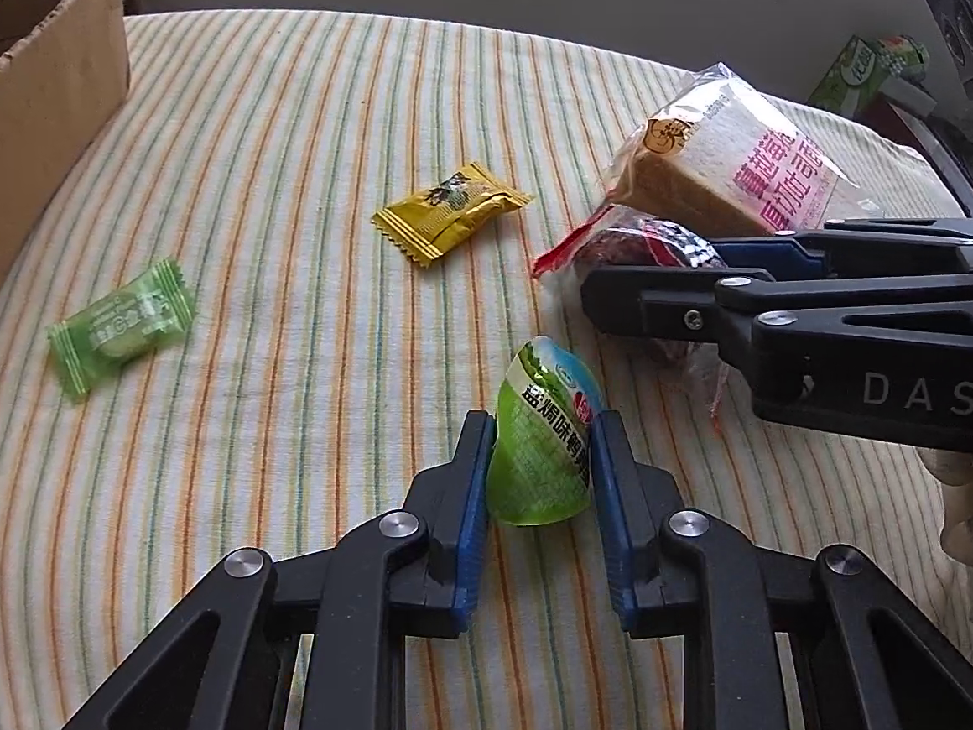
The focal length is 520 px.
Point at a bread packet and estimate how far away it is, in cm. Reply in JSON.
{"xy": [718, 161], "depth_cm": 17.4}
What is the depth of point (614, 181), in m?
0.20
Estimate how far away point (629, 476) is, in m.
0.09
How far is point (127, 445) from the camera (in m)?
0.09
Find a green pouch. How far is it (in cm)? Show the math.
Location: (550, 400)
Opposite edges: (497, 426), (586, 438)
Size in pixels = √((586 - 497)² + (438 - 426)²) = 90 px
Actual size ≈ 2.0 cm
Distance from the camera = focal length × actual size / size in pixels = 520 × 2.0 / 90 = 11.6 cm
